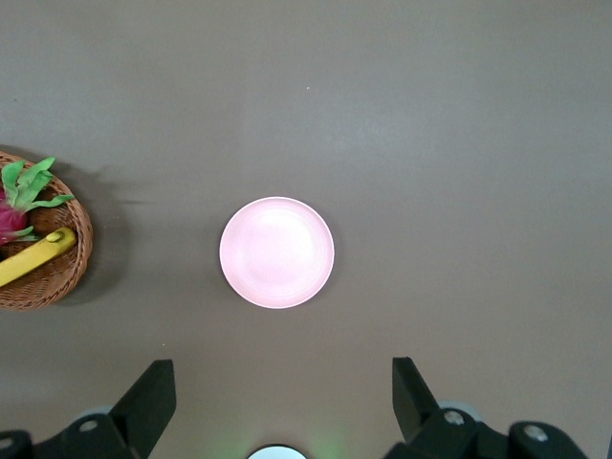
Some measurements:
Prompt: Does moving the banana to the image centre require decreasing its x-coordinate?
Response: no

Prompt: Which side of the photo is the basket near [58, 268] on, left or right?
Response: left

